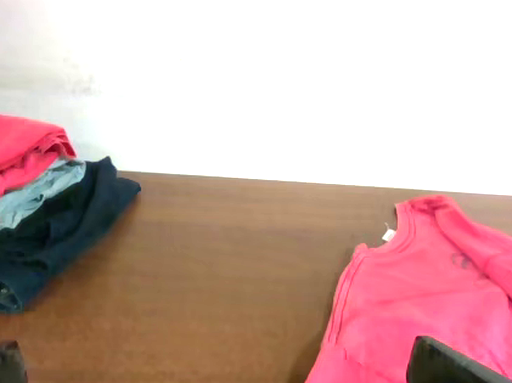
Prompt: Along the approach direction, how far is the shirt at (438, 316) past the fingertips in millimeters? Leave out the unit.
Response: 220

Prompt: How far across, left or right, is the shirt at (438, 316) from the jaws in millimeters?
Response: 204 right

